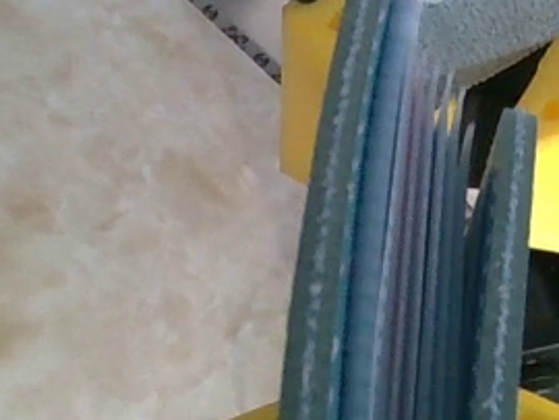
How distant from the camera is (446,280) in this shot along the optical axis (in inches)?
2.59

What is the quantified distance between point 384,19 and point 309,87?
0.063 m

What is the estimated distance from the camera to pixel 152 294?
1.391 ft

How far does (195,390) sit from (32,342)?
0.084 meters

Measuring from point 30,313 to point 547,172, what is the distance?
298mm

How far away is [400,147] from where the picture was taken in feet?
0.224

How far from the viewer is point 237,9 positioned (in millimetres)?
692

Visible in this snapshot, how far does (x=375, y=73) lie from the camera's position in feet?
0.228

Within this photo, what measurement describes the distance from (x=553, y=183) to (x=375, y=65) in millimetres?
54

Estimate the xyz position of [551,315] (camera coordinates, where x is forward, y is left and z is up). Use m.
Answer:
(0.391, -0.133, -0.052)

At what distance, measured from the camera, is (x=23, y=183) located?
1.334 feet

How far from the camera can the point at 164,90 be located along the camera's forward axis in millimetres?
528

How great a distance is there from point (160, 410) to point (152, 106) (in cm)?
19.8

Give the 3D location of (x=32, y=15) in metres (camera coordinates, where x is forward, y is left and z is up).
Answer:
(0.478, 0.139, 0.112)

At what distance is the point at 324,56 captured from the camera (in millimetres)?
130

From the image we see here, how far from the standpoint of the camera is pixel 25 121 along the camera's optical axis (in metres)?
0.431

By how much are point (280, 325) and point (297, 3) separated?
34.8 centimetres

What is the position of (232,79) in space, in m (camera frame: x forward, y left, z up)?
(0.593, 0.032, 0.095)
